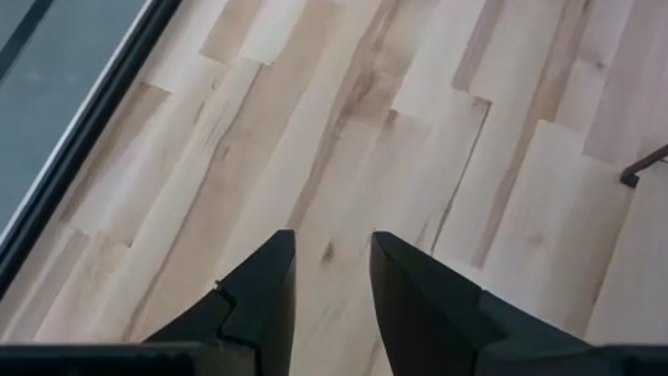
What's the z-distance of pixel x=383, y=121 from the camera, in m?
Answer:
Close to 0.462 m.
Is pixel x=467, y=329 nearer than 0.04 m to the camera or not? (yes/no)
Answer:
No
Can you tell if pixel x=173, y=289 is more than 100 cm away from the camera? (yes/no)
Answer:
No
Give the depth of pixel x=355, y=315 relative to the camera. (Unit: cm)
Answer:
It's about 41.8 cm away.
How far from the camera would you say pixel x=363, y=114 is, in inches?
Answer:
Roughly 18.3 in from the viewpoint.
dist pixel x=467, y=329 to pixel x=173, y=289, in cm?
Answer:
I get 41.2 cm.
